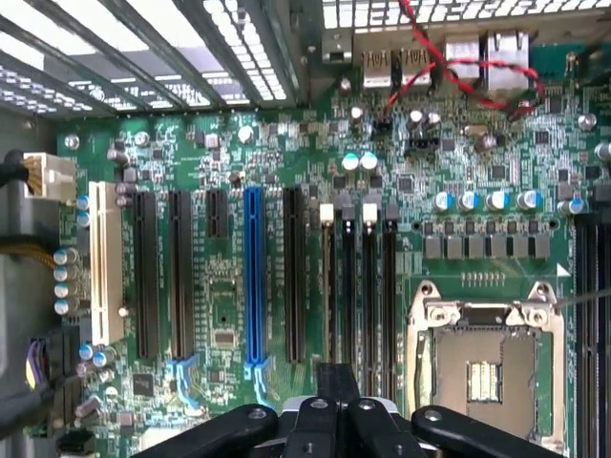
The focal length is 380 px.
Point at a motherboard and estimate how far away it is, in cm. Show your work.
Pixel: (246, 248)
Endpoints: (56, 253), (574, 250)
Apparent size = √((574 - 56)² + (253 - 250)²) = 518 px
Actual size ≈ 27.1 cm
Depth = focal length · actual size / apparent size = 380 · 27.1 / 518 = 19.9 cm
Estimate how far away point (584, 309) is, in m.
0.180
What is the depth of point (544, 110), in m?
0.185
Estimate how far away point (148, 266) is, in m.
0.202
